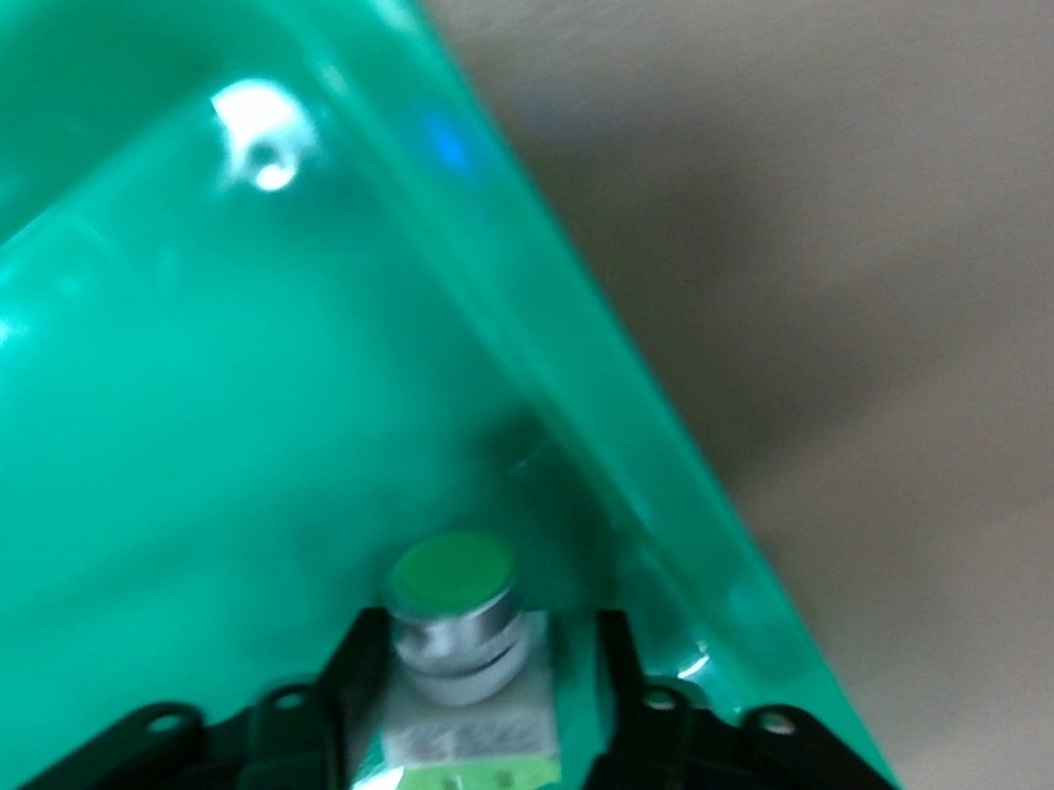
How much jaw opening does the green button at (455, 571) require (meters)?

0.024 meters

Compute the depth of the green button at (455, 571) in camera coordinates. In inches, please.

5.0 inches

